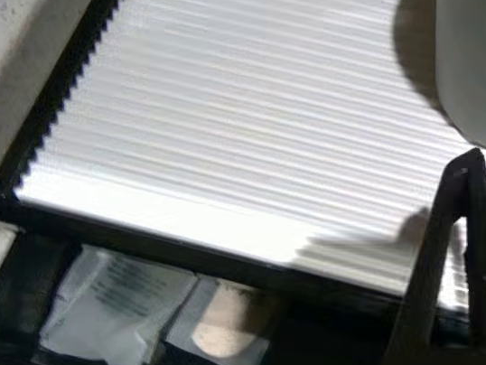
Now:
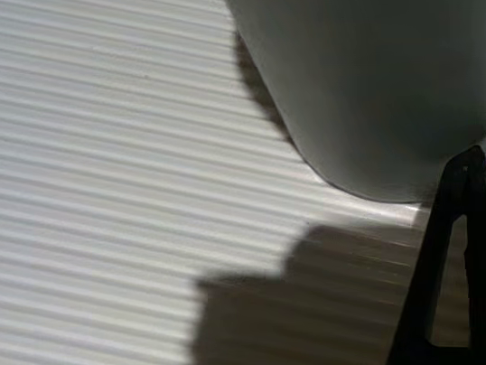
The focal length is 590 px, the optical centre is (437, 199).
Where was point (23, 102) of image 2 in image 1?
[300, 14]
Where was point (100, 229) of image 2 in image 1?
[362, 99]
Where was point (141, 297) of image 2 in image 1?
[394, 143]
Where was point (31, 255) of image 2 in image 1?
[319, 113]
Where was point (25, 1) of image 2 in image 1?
out of view
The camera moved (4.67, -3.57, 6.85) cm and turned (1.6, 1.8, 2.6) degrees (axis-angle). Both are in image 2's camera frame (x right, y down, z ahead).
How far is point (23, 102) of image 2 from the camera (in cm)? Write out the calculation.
Match in image 1: (300, 14)
Lens distortion: small
Without the rotation = (300, 14) rotated by (-1.6, -1.8, -2.6) degrees = (274, 37)
Shift in x = 274 - 23 = 251 px
Pixels from centre = 274 - 437 = -163 px
Depth = (focal length * move right - pixels from centre * move ahead) / shift = (590 * 4.67 - (-163) * 6.85) / 251 = (2755.3 - (-1116.55)) / 251 = 3871.85 / 251 = 15.4 cm
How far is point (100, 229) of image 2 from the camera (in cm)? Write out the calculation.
Match in image 1: (362, 99)
Lens distortion: small
Without the rotation = (362, 99) rotated by (-1.6, -1.8, -2.6) degrees = (339, 119)
Shift in x = 339 - 100 = 239 px
Pixels from centre = 339 - 437 = -98 px
Depth = (focal length * move right - pixels from centre * move ahead) / shift = (590 * 4.67 - (-98) * 6.85) / 239 = (2755.3 - (-671.3)) / 239 = 3426.6 / 239 = 14.3 cm
